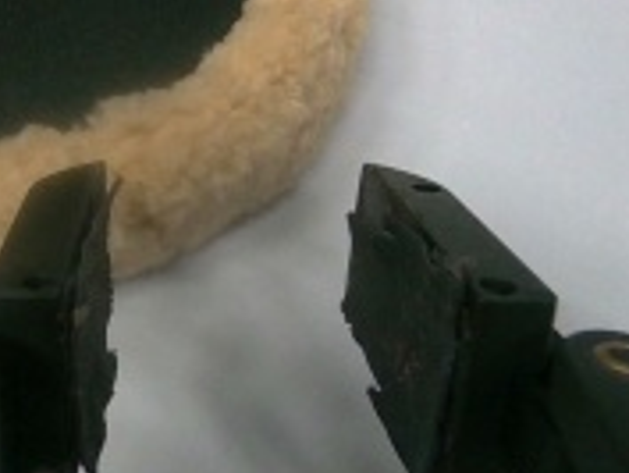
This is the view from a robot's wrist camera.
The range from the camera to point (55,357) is 7 centimeters.
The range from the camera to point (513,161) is 16 centimeters.
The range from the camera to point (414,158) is 16 centimeters.
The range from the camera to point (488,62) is 17 centimeters.
